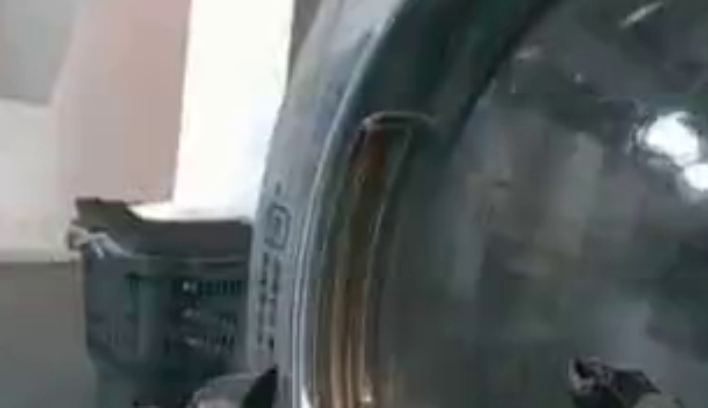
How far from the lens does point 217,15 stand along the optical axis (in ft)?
5.892

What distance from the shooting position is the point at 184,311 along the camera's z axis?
161.5cm

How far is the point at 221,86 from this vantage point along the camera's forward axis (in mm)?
1786

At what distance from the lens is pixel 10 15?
4.371 feet

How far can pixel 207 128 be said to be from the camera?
1826 mm

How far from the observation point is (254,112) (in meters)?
1.702
